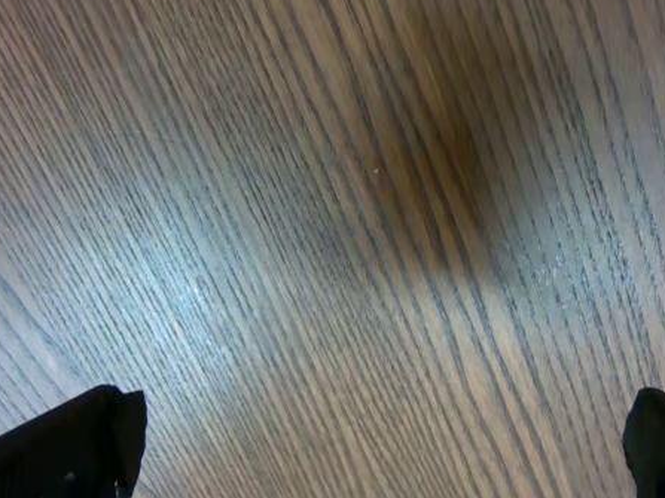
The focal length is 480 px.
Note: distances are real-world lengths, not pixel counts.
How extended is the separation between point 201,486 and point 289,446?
0.150 ft

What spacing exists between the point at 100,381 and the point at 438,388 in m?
0.133

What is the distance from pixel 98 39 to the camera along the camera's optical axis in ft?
0.512

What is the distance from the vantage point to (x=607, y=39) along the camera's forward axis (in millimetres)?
132

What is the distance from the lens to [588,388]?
16.5 centimetres

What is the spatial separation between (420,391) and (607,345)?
0.221 ft

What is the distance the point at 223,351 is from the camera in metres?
0.184

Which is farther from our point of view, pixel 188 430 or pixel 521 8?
pixel 188 430

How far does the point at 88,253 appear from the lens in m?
0.181

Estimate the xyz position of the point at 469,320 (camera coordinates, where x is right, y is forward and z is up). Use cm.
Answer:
(4.8, 16.5, -2.5)

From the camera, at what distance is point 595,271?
15.2cm

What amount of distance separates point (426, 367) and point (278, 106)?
103 millimetres

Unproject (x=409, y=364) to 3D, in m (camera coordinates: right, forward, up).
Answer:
(0.028, 0.174, -0.042)

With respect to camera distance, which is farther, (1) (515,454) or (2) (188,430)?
(2) (188,430)

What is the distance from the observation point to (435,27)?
138 millimetres

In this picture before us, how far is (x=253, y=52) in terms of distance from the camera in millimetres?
149

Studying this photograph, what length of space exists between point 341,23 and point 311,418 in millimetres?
140

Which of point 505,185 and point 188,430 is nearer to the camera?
point 505,185

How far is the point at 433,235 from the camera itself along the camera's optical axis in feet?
0.517

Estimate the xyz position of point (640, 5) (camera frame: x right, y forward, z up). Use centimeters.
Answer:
(8.6, 12.8, 6.8)

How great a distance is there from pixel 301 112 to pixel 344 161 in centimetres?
2.0

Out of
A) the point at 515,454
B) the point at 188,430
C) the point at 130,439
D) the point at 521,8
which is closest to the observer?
the point at 130,439

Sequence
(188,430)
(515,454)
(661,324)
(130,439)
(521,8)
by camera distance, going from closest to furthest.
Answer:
(130,439) → (521,8) → (661,324) → (515,454) → (188,430)
